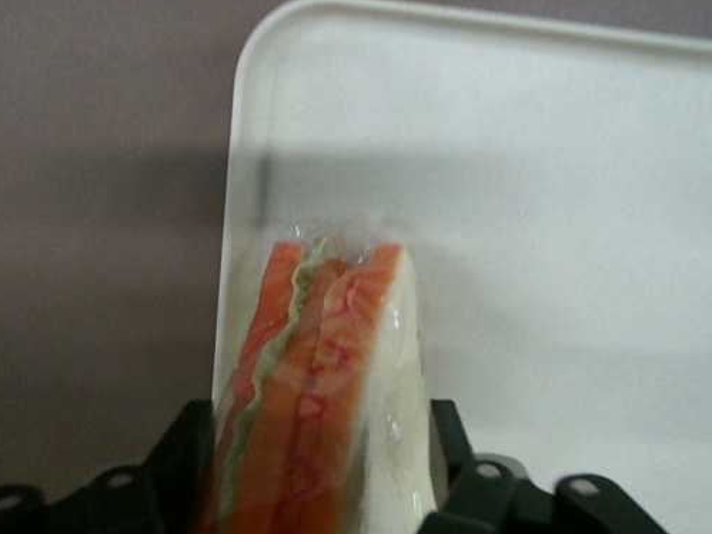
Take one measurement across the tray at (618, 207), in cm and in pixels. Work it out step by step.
True span ≈ 17.1 cm
Edges: (522, 460), (576, 25)
Apparent span = √((576 − 522)² + (460 − 25)²) = 438 px
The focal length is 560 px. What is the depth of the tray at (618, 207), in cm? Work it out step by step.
Distance = focal length × true span / apparent span = 560 × 17.1 / 438 = 21.9 cm
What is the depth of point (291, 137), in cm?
21.0
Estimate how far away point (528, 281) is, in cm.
21.3
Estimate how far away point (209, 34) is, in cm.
21.0
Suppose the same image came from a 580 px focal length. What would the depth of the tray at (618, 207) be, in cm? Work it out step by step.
Distance = focal length × true span / apparent span = 580 × 17.1 / 438 = 22.6 cm
